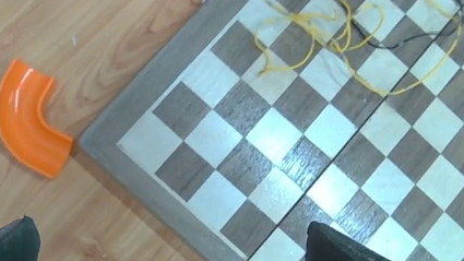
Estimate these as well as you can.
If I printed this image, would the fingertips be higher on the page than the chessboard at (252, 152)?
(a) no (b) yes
(a)

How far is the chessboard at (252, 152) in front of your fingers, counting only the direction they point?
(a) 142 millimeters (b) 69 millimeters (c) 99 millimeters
(a)

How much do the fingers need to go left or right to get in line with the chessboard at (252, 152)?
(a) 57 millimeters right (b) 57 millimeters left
(a)

